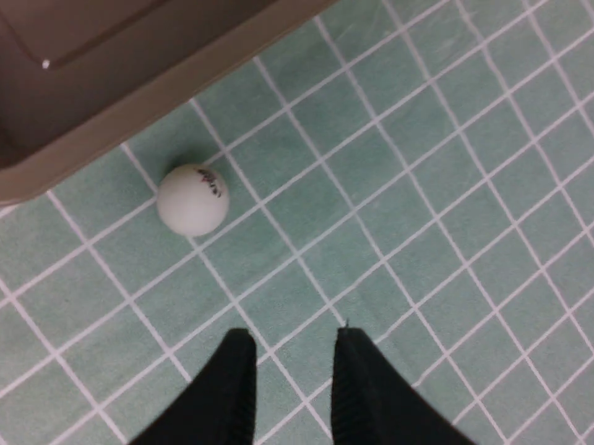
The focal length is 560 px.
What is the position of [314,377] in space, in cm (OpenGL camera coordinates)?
(1.1, -9.4, -33.7)

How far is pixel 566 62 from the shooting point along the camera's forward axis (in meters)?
0.39

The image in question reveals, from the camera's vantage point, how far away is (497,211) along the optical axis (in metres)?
0.38

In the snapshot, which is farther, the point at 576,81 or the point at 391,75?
the point at 576,81

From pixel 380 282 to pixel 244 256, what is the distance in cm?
8.9

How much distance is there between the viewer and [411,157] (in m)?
0.36

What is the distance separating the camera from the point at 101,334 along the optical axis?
0.30 meters

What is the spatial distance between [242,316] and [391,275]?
98 mm

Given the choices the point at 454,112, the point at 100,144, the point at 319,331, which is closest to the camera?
the point at 100,144

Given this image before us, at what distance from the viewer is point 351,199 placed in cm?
34.4

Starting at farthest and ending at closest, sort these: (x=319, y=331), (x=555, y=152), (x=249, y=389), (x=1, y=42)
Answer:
1. (x=555, y=152)
2. (x=319, y=331)
3. (x=1, y=42)
4. (x=249, y=389)

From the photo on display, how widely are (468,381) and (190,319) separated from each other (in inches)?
7.37

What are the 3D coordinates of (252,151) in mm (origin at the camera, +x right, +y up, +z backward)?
(-26, 42, -326)

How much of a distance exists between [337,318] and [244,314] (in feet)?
0.19

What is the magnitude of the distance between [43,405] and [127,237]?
0.10m

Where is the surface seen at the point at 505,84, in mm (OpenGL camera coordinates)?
(139, 92, -378)

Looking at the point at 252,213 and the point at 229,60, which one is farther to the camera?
the point at 252,213

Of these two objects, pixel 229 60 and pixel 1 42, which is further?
pixel 1 42

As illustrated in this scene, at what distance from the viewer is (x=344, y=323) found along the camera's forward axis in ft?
1.12

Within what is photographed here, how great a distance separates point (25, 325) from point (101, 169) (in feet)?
0.30

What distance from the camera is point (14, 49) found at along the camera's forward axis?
0.934 ft

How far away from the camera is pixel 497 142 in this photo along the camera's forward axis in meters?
0.38

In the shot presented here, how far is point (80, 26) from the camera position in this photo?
294 millimetres
